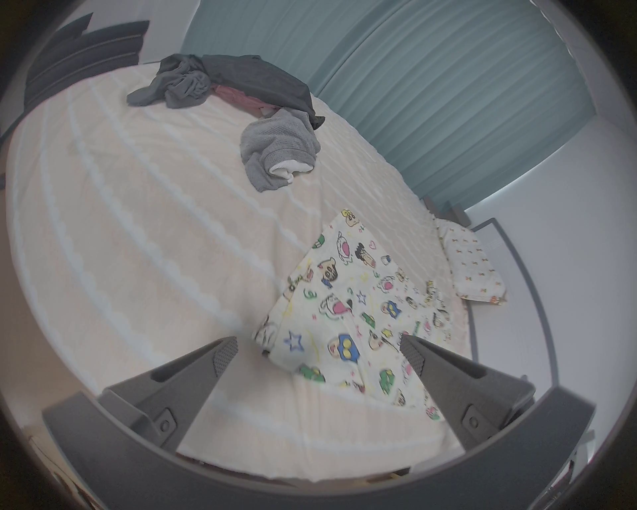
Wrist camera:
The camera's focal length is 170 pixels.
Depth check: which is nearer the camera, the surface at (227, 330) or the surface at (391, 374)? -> Pretty sure it's the surface at (227, 330).
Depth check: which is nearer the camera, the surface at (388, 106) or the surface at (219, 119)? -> Pretty sure it's the surface at (219, 119).
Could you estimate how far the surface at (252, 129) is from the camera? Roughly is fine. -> It's about 26 cm away.
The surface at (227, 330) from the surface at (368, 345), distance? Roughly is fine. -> It comes to 21 cm.
